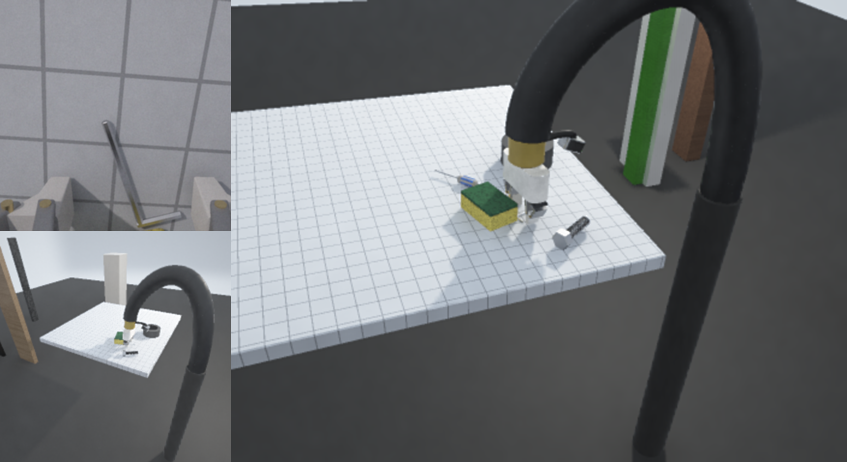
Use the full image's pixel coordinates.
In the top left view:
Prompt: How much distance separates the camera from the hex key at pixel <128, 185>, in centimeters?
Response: 13.4 cm

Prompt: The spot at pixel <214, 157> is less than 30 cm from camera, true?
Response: yes

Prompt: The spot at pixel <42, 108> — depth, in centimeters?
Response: 12.3 cm

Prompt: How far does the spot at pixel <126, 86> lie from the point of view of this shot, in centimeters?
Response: 11.9 cm

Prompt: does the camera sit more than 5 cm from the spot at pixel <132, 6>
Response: yes

